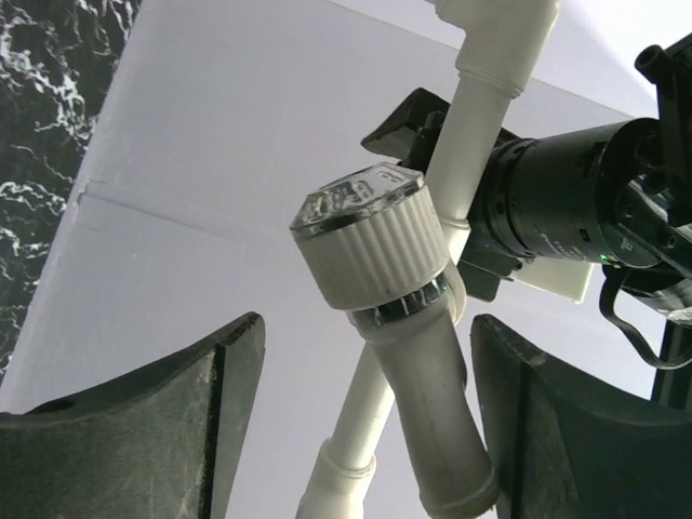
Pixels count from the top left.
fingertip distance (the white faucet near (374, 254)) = 1.7 inches
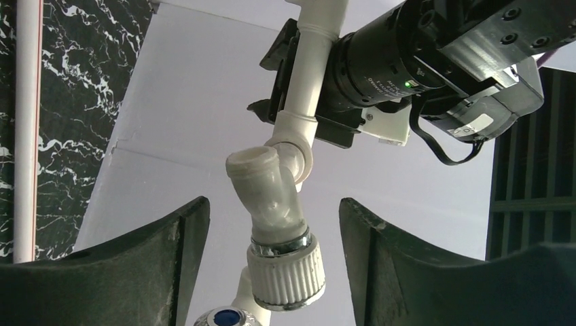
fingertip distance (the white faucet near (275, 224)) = 0.9 inches
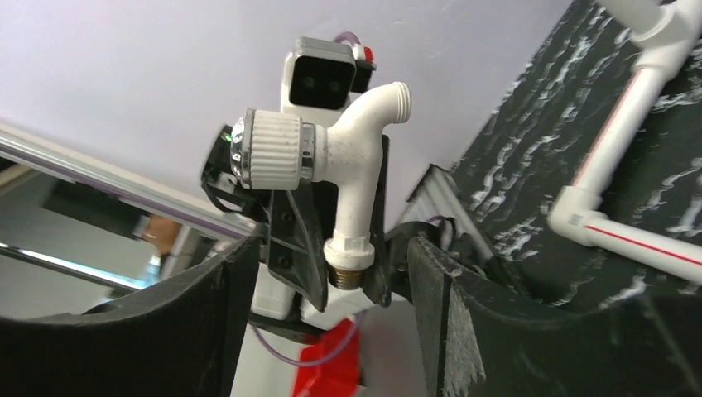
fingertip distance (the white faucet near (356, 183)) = 1.5 inches
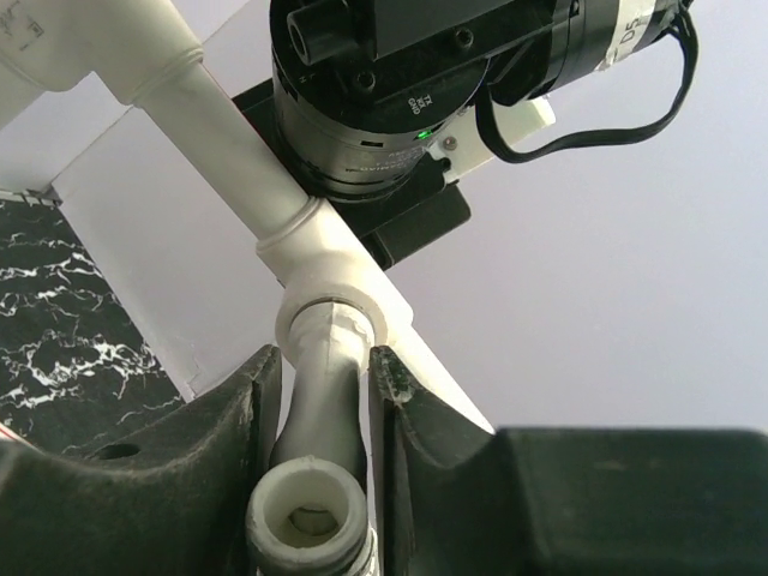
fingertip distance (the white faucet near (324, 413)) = 1.2 inches
